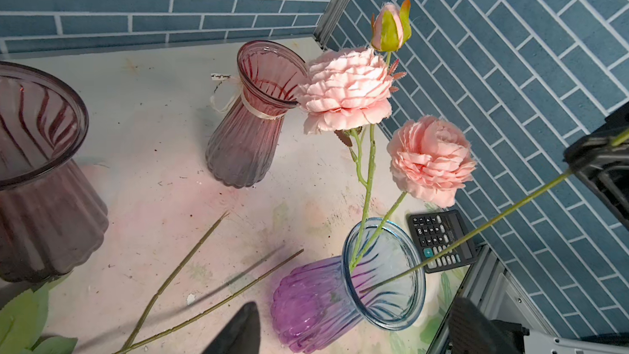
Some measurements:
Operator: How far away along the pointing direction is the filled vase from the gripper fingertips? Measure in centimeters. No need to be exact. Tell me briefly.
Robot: Approximately 29cm.
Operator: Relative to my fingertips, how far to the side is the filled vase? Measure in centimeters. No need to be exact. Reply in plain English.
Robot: 12cm to the left to line up with the filled vase.
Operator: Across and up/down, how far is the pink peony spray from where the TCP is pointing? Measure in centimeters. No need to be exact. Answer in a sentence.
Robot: Translate 0cm to the left and 3cm up.
